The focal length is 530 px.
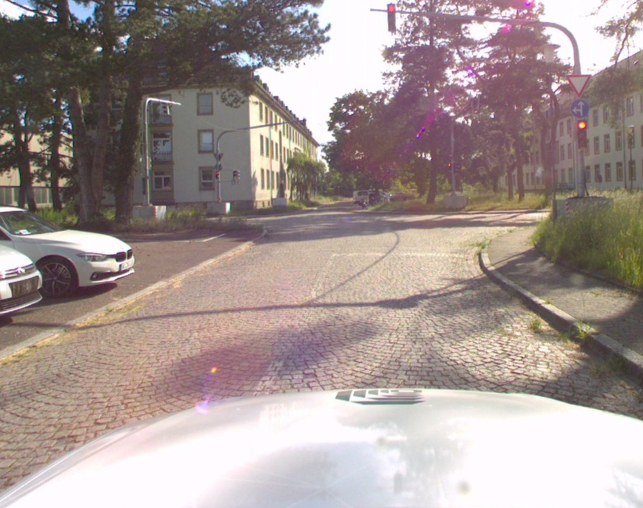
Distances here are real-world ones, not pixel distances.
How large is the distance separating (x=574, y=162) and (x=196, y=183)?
169 feet

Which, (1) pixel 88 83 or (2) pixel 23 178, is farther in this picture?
(2) pixel 23 178

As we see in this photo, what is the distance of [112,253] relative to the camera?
9340mm

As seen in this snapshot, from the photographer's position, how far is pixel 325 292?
842 cm

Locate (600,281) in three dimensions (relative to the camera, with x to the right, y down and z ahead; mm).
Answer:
(4212, 418, 7687)

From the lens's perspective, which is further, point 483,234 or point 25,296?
point 483,234

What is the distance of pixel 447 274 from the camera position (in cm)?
982

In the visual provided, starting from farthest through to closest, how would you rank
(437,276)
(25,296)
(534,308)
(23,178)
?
1. (23,178)
2. (437,276)
3. (25,296)
4. (534,308)

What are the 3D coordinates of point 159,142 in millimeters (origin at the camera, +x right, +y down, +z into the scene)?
(-15739, -10998, 53091)

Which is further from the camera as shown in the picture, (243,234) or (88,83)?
(243,234)

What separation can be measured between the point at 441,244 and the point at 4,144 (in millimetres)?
41357

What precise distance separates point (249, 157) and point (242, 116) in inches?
151

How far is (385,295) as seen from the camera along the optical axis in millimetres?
7957

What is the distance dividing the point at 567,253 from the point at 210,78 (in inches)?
563

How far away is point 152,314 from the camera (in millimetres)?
7631

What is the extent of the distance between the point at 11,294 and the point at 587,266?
8.36 metres

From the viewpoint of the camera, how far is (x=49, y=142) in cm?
4179

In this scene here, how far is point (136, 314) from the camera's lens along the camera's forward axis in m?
7.73

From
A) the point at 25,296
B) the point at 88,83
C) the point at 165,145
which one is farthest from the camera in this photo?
the point at 165,145

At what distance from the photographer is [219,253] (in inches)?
594

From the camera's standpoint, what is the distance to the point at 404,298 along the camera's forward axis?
7719mm

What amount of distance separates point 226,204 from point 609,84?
1130 inches

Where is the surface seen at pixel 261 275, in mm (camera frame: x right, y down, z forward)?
(-1096, 383, 10460)
